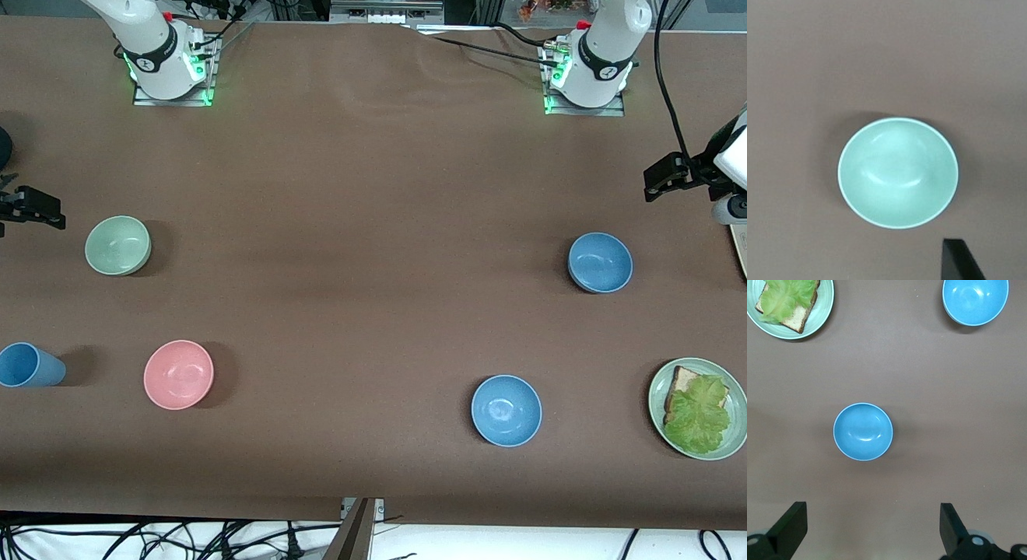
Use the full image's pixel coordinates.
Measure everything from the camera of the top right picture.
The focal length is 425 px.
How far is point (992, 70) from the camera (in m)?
0.495
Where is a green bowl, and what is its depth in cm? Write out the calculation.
Location: (899, 172)
Endpoints: (838, 173), (958, 173)
Size in pixels = 958 - 838 = 120 px
True size: about 13.9 cm
Distance from the camera = focal length * true size / size in pixels = 425 * 13.9 / 120 = 49.2 cm
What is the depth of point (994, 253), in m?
0.550
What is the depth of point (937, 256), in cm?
55.8
